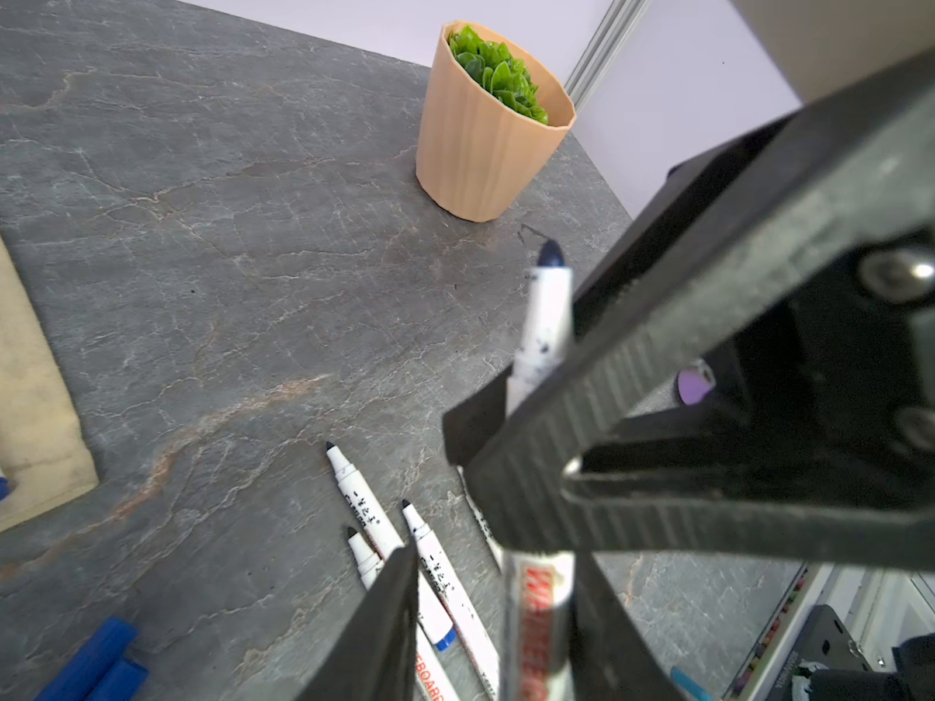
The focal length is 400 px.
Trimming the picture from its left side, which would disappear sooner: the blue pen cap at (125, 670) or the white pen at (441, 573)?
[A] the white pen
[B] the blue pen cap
[B]

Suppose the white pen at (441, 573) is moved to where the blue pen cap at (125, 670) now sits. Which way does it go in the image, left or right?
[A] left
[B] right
[A]

